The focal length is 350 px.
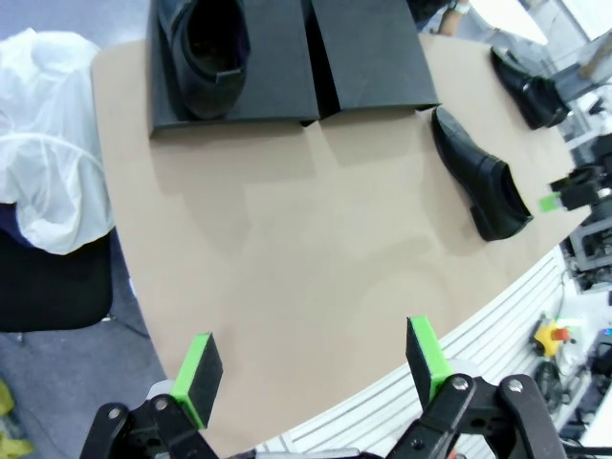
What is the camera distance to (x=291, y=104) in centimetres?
42.9

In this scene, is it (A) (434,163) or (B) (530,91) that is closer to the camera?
(A) (434,163)

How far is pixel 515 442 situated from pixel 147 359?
132.3 centimetres

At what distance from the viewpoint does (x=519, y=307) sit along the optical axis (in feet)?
2.585

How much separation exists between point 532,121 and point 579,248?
2235mm

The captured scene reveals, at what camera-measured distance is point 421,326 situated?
14.0 centimetres

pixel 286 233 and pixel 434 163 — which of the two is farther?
pixel 434 163

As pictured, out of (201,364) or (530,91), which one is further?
(530,91)

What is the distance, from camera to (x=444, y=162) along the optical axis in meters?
0.603

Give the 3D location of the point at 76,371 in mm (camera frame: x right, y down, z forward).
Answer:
(-869, 515, 1036)

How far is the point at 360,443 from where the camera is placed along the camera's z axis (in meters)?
0.559

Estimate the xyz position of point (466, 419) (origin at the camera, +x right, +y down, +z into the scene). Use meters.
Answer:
(0.053, 0.061, 0.096)

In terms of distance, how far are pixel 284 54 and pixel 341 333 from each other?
1.256ft

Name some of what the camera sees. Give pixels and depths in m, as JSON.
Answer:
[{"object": "lone shoe", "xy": [478, 172], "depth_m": 0.548}]

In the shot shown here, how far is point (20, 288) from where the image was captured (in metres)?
0.675

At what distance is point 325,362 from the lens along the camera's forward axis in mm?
433

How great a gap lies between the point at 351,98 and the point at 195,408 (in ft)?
1.487

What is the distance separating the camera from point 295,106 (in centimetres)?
43.1
